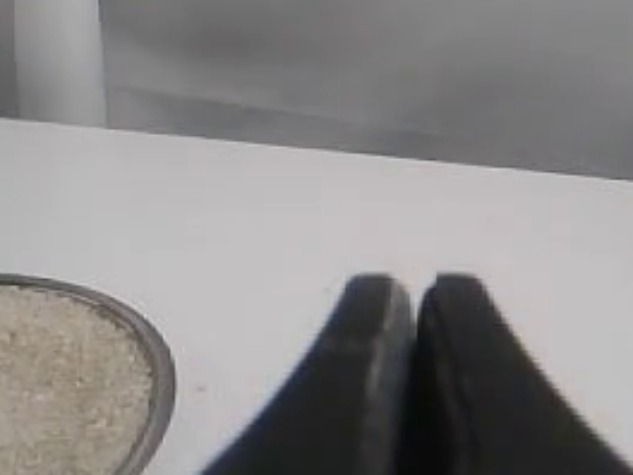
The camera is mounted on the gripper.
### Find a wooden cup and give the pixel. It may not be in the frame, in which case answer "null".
null

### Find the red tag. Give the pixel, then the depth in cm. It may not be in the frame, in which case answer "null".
null

